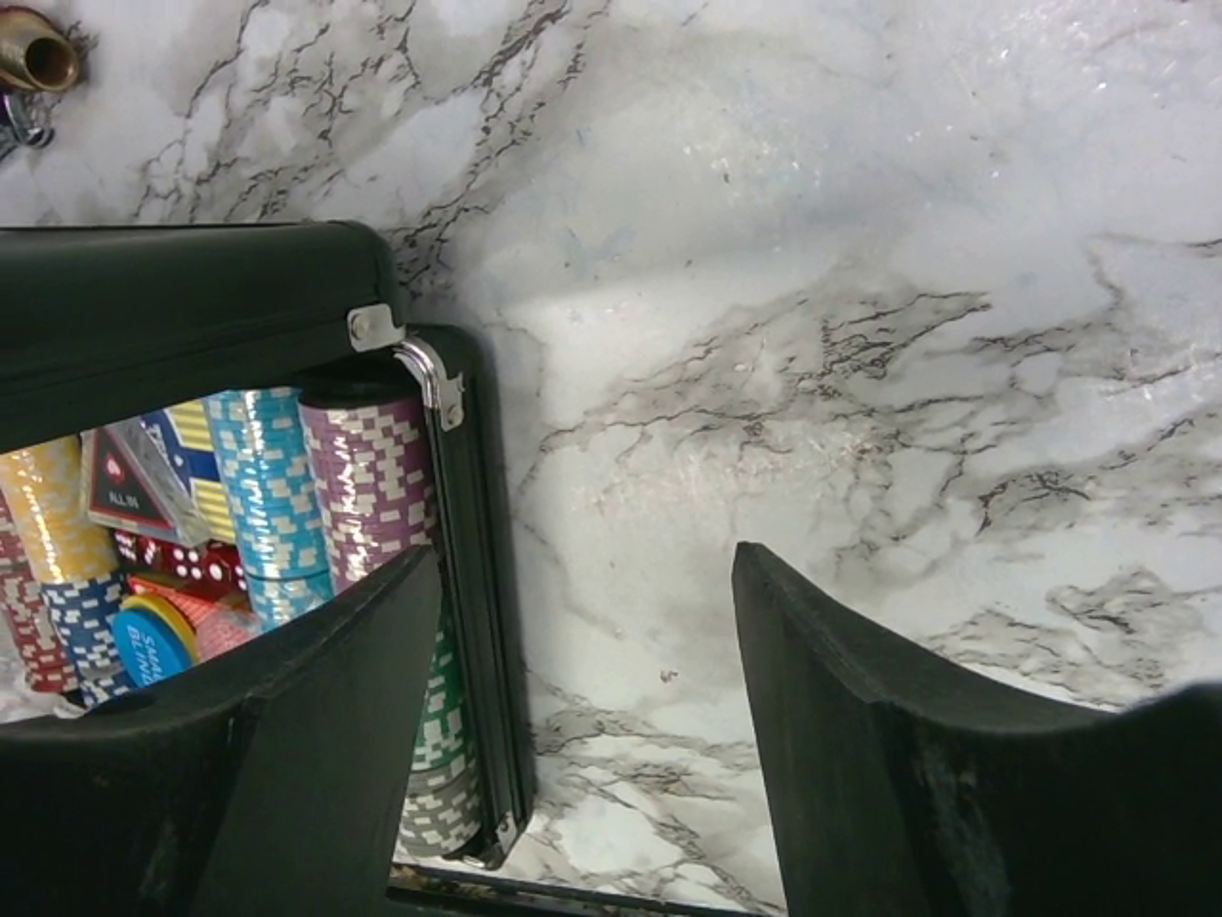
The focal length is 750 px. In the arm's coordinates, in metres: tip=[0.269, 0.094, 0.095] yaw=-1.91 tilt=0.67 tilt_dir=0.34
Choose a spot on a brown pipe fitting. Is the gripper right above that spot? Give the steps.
Brown pipe fitting: at (41, 62)
Going straight down, the gripper lands at: (720, 438)
Gap right in the image: about -0.247 m
Gap up in the image: about 0.112 m
Image right, in the arm's axes = (cos(yaw), sin(yaw)) = (cos(-1.91), sin(-1.91)) = (-0.333, -0.943)
Image up, in the arm's axes = (-sin(yaw), cos(yaw)) = (0.943, -0.333)
Move = gap right * image right + gap up * image up = -0.247 * (-0.333, -0.943) + 0.112 * (0.943, -0.333) = (0.188, 0.196) m
New position = tip + move = (0.269, 0.094) + (0.188, 0.196) = (0.457, 0.290) m
Length of the move = sqrt(0.188^2 + 0.196^2) = 0.272 m
Lined up (within 0.02 m)? 0.272 >= 0.02, so no
